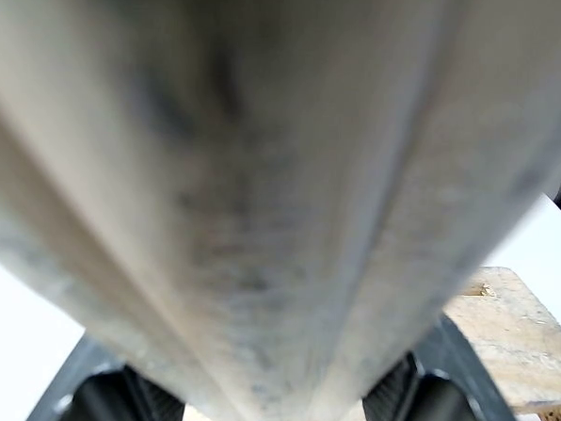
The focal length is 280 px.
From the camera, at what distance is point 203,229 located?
0.03 metres

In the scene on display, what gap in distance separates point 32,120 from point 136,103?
10mm

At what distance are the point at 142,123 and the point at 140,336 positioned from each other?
30 millimetres

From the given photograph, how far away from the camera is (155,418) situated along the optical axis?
2.28 inches

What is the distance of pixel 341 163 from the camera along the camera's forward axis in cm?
2.9

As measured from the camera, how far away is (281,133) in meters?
0.03

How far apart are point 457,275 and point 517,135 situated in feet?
0.06

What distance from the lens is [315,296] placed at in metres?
0.04

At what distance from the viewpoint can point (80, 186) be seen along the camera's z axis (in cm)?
3.0

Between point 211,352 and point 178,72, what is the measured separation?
0.129ft

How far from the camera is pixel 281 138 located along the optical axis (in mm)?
28

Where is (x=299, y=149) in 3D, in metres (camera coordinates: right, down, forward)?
(0.002, -0.006, 0.029)

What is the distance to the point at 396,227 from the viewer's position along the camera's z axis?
3.3 centimetres

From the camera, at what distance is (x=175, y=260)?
3.5 centimetres

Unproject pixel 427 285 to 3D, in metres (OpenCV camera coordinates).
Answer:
(0.020, 0.010, 0.038)

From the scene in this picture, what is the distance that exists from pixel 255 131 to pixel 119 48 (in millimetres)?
14

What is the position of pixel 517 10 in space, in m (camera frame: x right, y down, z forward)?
(0.021, -0.018, 0.026)
